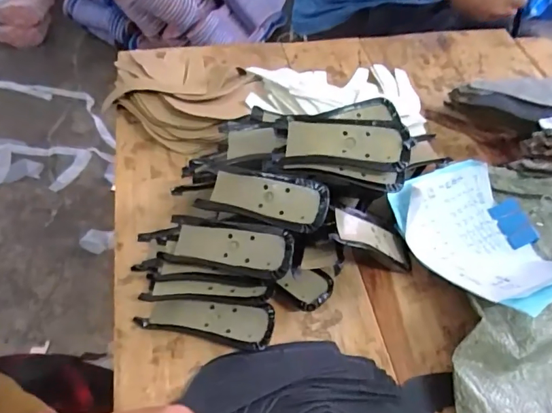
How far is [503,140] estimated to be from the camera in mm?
582

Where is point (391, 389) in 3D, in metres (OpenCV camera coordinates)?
(0.097, 0.153, 0.377)

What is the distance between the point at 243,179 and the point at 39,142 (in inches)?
50.05

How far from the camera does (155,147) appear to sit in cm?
52.1

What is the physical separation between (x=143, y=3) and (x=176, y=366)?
1.52m

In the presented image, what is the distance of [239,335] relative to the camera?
0.39 meters

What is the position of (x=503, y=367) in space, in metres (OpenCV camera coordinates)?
(0.191, 0.136, 0.378)

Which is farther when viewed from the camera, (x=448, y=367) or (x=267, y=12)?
(x=267, y=12)

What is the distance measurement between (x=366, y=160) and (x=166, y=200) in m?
0.21

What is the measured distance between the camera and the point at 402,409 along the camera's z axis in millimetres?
370

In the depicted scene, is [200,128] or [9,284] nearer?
[200,128]

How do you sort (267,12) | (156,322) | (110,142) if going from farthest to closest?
1. (267,12)
2. (110,142)
3. (156,322)

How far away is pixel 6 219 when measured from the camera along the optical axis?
4.172 feet

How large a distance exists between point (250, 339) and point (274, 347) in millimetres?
22

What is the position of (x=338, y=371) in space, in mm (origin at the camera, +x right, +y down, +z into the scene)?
(53, 138, 376)

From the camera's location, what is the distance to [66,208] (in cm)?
131.7

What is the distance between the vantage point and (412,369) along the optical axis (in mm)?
397

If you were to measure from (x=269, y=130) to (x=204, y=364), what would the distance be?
9.08 inches

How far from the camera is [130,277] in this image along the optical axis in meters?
0.42

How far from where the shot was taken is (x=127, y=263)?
429mm

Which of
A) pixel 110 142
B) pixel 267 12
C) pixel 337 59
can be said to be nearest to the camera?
pixel 337 59

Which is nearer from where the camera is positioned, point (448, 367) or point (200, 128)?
point (448, 367)

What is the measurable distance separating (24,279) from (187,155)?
873 mm
